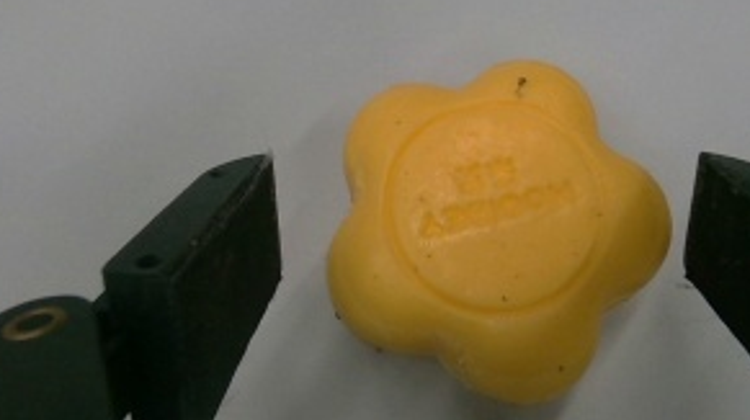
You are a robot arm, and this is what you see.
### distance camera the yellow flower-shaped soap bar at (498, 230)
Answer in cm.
Around 9.6 centimeters.

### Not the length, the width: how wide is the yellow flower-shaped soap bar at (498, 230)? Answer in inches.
Around 2.3 inches.

